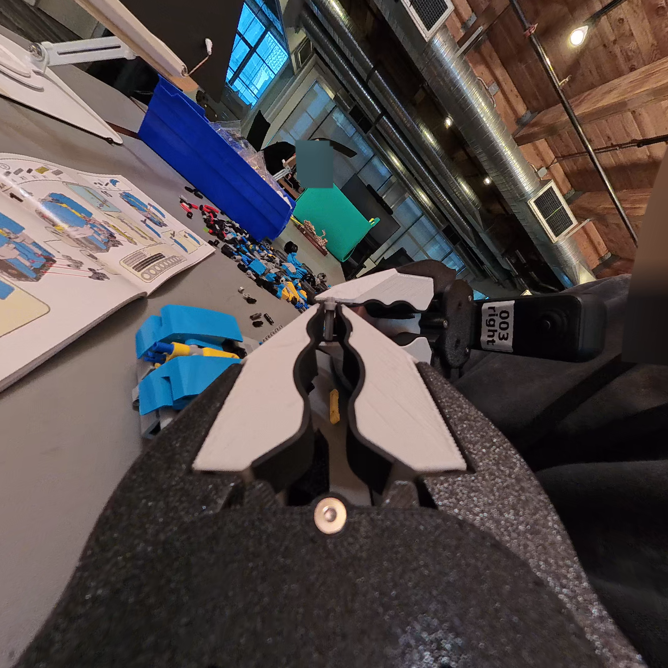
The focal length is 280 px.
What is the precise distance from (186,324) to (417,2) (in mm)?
4014

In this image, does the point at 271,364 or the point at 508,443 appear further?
the point at 271,364

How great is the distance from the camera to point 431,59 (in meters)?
2.903

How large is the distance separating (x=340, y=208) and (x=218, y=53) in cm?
106.8

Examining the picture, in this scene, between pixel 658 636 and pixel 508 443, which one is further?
pixel 658 636

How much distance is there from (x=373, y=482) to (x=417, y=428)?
1.9 centimetres

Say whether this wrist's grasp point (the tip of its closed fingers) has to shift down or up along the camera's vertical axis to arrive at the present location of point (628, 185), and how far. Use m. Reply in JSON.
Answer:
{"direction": "up", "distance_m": 1.710}

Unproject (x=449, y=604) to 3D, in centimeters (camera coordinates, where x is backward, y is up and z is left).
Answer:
(-4.1, -4.0, -1.7)

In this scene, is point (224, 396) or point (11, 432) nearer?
point (224, 396)

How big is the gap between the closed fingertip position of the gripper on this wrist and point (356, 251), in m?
3.717

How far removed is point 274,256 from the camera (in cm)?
57.1

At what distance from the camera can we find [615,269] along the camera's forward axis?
4.066 metres

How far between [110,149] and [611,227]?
5312mm

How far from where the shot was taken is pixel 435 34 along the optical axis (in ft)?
9.036

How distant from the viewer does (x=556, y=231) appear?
11.689 feet

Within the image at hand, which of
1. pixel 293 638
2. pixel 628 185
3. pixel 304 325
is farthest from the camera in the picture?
pixel 628 185

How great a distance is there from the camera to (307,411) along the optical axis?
0.251 ft

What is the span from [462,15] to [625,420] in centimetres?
487.5

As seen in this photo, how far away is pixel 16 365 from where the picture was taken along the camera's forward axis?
124 mm

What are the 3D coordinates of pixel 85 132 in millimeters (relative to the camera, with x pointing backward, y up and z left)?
(-354, 255, 314)

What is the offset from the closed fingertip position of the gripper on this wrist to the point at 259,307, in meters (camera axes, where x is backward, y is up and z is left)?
(-0.221, 0.021, 0.100)

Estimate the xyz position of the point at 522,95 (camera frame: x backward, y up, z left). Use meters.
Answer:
(-3.467, 2.954, -2.326)

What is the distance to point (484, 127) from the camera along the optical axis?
313.2 centimetres

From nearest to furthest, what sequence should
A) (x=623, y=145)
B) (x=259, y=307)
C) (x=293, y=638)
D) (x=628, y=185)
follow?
(x=293, y=638) → (x=259, y=307) → (x=623, y=145) → (x=628, y=185)

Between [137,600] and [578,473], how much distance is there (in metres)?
0.291

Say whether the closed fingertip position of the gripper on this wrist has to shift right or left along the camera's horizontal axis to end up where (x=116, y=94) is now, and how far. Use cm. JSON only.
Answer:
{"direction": "left", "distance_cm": 44.0}

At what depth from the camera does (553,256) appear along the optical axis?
3.965 meters
